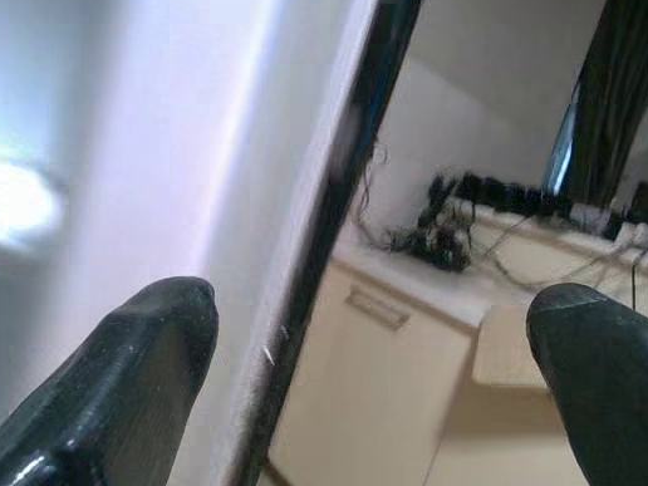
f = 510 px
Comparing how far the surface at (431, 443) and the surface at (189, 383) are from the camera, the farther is the surface at (431, 443).
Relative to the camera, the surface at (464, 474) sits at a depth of 0.854 m.
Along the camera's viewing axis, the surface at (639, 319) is 0.076 m out.
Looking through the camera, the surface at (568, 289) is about 0.095 m away.
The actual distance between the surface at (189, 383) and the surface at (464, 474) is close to 0.885 m.
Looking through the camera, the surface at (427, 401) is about 0.901 m away.
